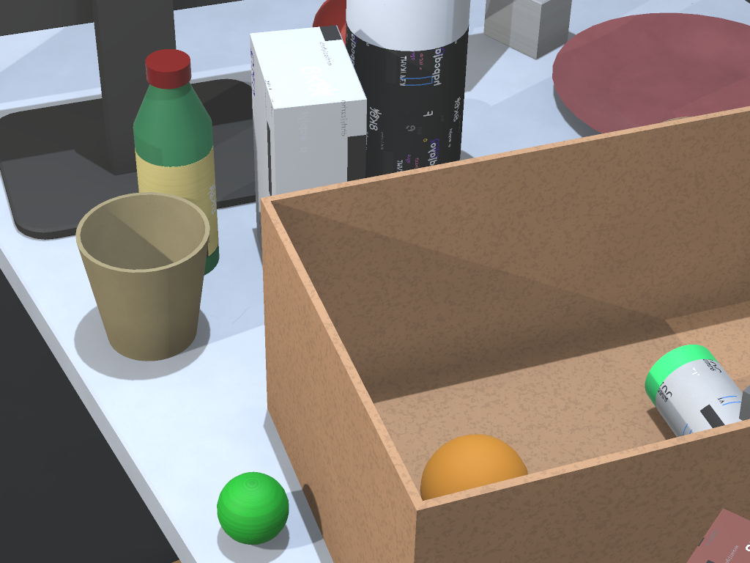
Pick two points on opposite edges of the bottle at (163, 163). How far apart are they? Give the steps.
True size ≈ 5.3 cm
Edge pixels: (136, 165), (213, 160)
Size in the image = √((213 - 136)² + (165 - 160)²) = 77 px
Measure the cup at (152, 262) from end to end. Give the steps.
True size ≈ 11.2 cm
Edge pixels: (130, 194), (181, 351)
Size in the image = √((181 - 130)² + (351 - 194)²) = 165 px
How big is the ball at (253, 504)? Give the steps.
True size ≈ 4.2 cm
Edge pixels: (253, 472), (253, 544)
Size in the image = 544 - 472 = 72 px
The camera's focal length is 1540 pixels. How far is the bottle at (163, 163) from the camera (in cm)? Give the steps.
Distance from the camera = focal length × true size / size in the image = 1540 × 5.3 / 77 = 106.0 cm
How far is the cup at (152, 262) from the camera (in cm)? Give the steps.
Distance from the camera = focal length × true size / size in the image = 1540 × 11.2 / 165 = 104.5 cm
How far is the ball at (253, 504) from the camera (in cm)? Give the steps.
Distance from the camera = focal length × true size / size in the image = 1540 × 4.2 / 72 = 89.8 cm
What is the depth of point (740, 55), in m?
1.361
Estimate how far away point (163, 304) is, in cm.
100.8
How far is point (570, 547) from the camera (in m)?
0.775
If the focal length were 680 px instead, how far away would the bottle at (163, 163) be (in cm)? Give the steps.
Distance from the camera = focal length × true size / size in the image = 680 × 5.3 / 77 = 46.8 cm
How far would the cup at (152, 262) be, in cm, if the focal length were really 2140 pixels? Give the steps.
Distance from the camera = focal length × true size / size in the image = 2140 × 11.2 / 165 = 145.3 cm
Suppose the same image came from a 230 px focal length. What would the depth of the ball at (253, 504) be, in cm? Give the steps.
Distance from the camera = focal length × true size / size in the image = 230 × 4.2 / 72 = 13.4 cm
